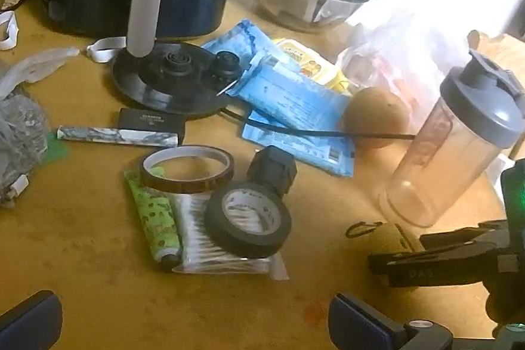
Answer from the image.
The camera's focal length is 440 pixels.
Operator: If the arm slides the green tube to the right in the image, does that move it toward or away from the black adapter? Format: JSON
Robot: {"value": "toward"}
Operator: Pushing it away from the image centre, which direction does the green tube go: right or left? Format: JSON
Robot: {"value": "left"}
Operator: Which side edge of the image is the case at (x=395, y=238) not close to, right or left? Format: JSON
Robot: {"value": "left"}
